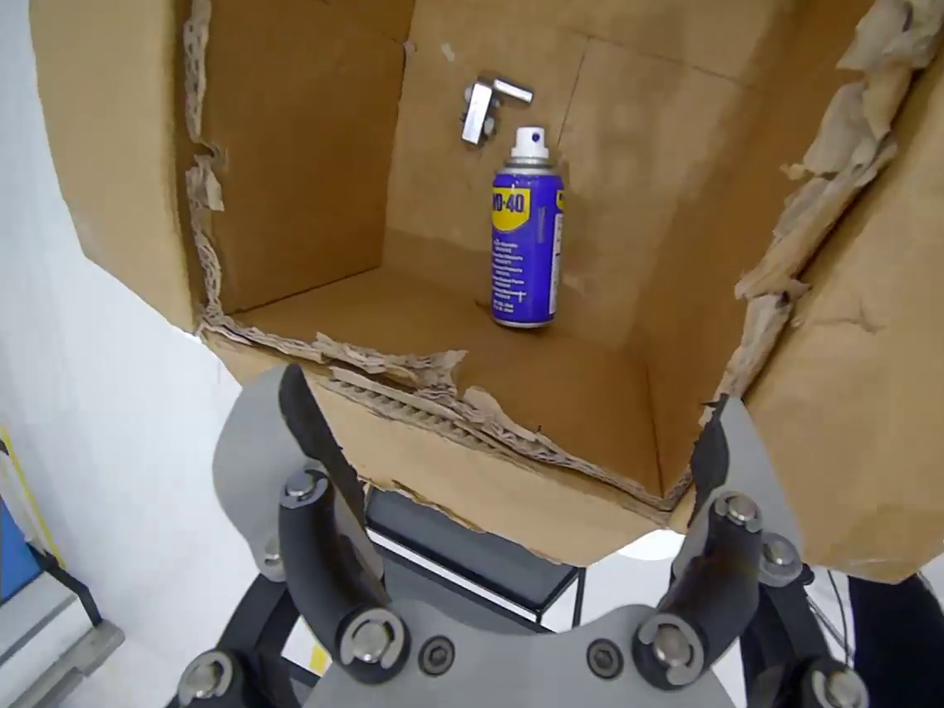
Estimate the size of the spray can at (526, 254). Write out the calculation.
Real size ≈ 11.7 cm
Endpoints: (525, 327), (529, 126)
Size in the image = √((529 - 525)² + (327 - 126)²) = 201 px
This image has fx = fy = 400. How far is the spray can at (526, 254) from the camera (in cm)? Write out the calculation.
Depth = focal length × real size / size in the image = 400 × 11.7 / 201 = 23.3 cm
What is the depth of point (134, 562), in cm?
224.0
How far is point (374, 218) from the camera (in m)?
0.281
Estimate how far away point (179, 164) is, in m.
0.154
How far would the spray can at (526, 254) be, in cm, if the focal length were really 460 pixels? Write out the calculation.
Depth = focal length × real size / size in the image = 460 × 11.7 / 201 = 26.8 cm
